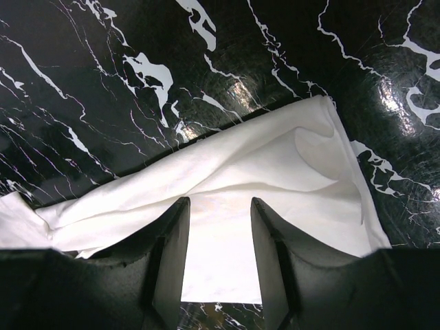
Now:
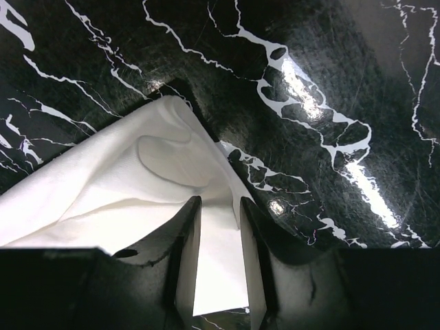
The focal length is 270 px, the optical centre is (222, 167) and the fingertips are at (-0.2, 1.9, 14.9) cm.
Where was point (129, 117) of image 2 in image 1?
[281, 111]
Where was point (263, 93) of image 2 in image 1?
[412, 100]
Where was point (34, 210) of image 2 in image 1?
[173, 181]
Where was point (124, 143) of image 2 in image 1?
[271, 132]
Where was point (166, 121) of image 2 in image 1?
[316, 117]
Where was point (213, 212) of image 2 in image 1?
[339, 204]
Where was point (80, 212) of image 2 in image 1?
[209, 188]
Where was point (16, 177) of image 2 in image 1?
[163, 151]
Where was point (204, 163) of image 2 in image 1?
[338, 159]
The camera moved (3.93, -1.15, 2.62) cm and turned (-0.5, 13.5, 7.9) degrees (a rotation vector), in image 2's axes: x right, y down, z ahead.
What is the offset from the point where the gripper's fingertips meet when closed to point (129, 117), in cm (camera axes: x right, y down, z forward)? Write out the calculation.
In image 1: (281, 111)
Lens distortion: small
With the camera's turn undone = (281, 111) rotated by (0.5, -13.5, -7.9) degrees = (208, 107)
Parallax in x = 208 - 129 = 79 px
Pixels from centre = 208 - 222 = -14 px
Depth = (focal length × move right - pixels from centre × move ahead) / parallax = (270 × 3.93 - (-14) × 2.62) / 79 = (1061.1 - (-36.68)) / 79 = 1097.78 / 79 = 13.9 cm
Right of the camera = (x - centre x) × depth / focal length = (129 - 222) × 13.9 / 270 = -4.8 cm
Down from the camera = (y - centre y) × depth / focal length = (117 - 167) × 13.9 / 270 = -2.6 cm
Offset = (right, down, depth) - fingertips = (-4.8, -2.6, 13.9) - (-0.2, 1.9, 14.9) = (-4.6, -4.5, -1.0) cm
Between the fingers? no
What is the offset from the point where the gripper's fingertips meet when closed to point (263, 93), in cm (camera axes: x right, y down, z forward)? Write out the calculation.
In image 1: (412, 100)
Lens distortion: small
With the camera's turn undone = (412, 100) rotated by (0.5, -13.5, -7.9) degrees = (320, 87)
Parallax in x = 320 - 263 = 57 px
Pixels from centre = 320 - 222 = 98 px
Depth = (focal length × move right - pixels from centre × move ahead) / parallax = (270 × 3.93 - 98 × 2.62) / 57 = (1061.1 - 256.76) / 57 = 804.34 / 57 = 14.1 cm
Right of the camera = (x - centre x) × depth / focal length = (263 - 222) × 14.1 / 270 = 2.1 cm
Down from the camera = (y - centre y) × depth / focal length = (93 - 167) × 14.1 / 270 = -3.9 cm
Offset = (right, down, depth) - fingertips = (2.1, -3.9, 14.1) - (-0.2, 1.9, 14.9) = (2.3, -5.8, -0.8) cm
Between the fingers? no
